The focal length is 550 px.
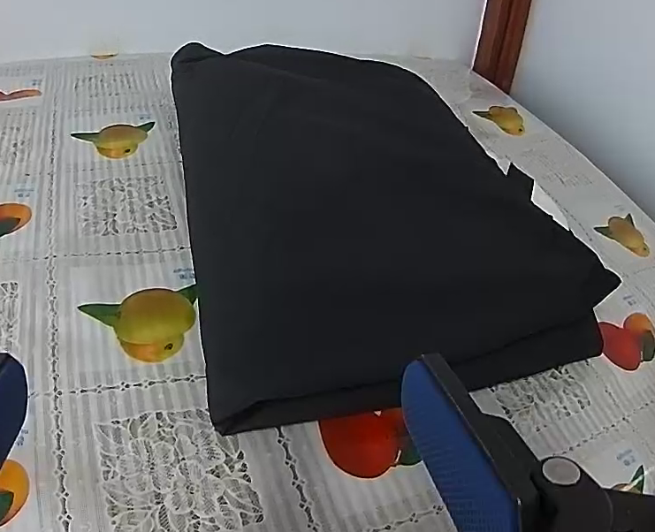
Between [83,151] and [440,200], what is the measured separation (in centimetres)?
31.9

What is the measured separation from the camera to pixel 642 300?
43.6cm

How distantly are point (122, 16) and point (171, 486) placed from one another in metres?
0.58

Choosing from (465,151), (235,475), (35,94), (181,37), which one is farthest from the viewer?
(181,37)

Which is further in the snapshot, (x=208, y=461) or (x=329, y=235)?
(x=329, y=235)

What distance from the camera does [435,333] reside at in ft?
1.01

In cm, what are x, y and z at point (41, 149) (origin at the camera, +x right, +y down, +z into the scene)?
(-26.4, -10.6, 44.7)

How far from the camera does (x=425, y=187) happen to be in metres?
0.41

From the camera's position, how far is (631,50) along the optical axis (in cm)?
62.9

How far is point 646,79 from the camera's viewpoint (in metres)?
0.62

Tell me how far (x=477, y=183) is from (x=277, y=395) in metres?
0.23

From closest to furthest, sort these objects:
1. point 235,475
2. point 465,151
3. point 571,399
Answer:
point 235,475 → point 571,399 → point 465,151

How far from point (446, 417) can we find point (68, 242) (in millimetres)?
342

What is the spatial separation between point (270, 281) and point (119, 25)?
18.77 inches

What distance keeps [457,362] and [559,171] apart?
0.39 m

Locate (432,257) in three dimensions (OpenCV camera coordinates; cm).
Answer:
(6.8, -0.5, 34.7)

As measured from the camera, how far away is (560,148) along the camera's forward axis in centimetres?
65.1

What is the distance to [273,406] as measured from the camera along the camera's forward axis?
0.28 metres

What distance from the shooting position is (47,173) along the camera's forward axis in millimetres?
422

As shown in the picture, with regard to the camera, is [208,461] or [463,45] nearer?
[208,461]

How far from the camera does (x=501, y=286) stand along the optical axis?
0.33 metres

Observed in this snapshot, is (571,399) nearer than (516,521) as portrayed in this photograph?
No

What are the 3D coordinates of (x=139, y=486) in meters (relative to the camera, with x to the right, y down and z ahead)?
(-0.089, 0.113, 0.246)
